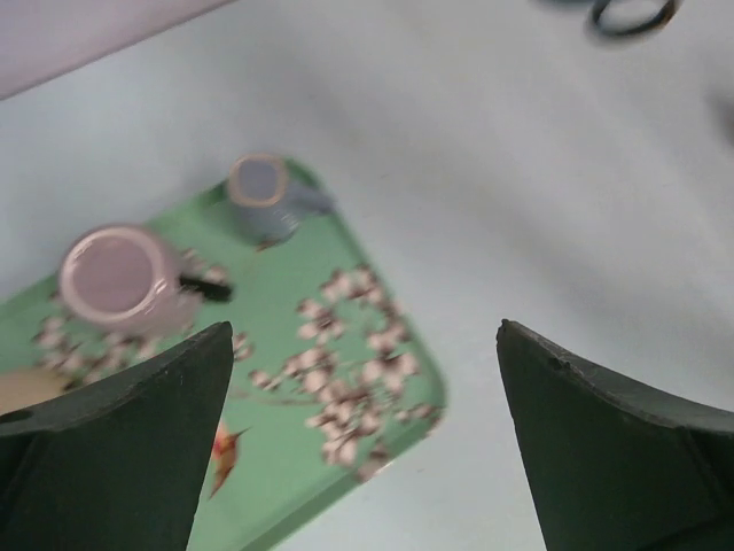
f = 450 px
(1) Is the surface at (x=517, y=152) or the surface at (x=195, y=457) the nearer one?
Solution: The surface at (x=195, y=457)
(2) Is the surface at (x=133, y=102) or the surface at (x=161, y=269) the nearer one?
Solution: The surface at (x=161, y=269)
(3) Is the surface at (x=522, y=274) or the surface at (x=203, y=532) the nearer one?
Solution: The surface at (x=203, y=532)
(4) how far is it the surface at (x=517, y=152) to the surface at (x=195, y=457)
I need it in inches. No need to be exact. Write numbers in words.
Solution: Eighteen inches
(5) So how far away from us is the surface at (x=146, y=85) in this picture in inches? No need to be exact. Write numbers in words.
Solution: Eighteen inches
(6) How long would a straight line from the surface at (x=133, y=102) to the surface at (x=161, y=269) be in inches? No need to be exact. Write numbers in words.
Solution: Eight inches
